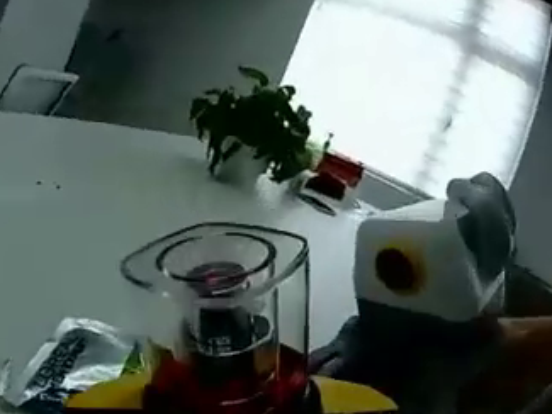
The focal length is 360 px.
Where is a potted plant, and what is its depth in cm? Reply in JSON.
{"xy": [253, 131], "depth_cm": 94.2}
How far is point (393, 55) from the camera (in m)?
2.128
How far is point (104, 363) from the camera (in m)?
0.239
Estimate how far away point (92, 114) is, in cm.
316.6
